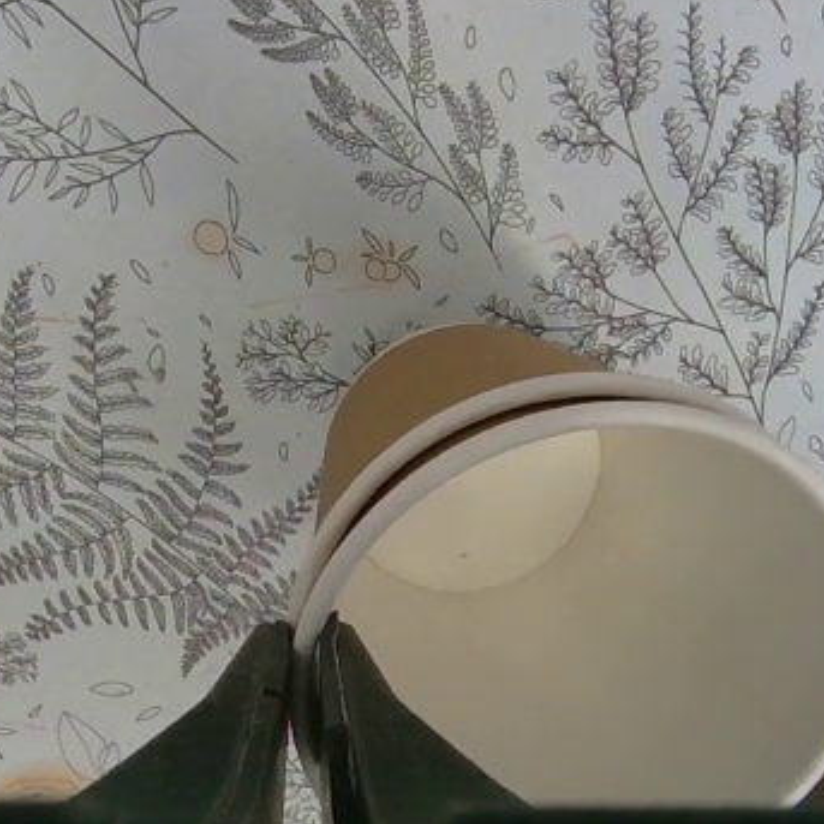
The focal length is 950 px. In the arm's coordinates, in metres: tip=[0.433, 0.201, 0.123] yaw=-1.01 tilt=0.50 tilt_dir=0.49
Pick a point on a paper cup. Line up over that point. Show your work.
Paper cup: pixel (613, 592)
Spot straight below the gripper: (304, 641)
Error right in the picture ≈ 0.068 m
Error up in the picture ≈ -0.018 m (measured parallel to the ground, though from here the point appears above the landing spot)
Picture right, in the arm's axes = (cos(yaw), sin(yaw)) = (cos(-1.01), sin(-1.01)) = (0.532, -0.847)
Picture up, in the arm's axes = (-sin(yaw), cos(yaw)) = (0.847, 0.532)
Move = error right · picture right + error up · picture up = 0.068 · (0.532, -0.847) + (-0.018) · (0.847, 0.532) = (0.021, -0.067) m
New position = tip + move = (0.433, 0.201) + (0.021, -0.067) = (0.454, 0.134) m
Distance to move = √(0.021² + (-0.067)²) = 0.070 m
Lined up already (within 0.02 m)? 0.070 ≥ 0.02, so no
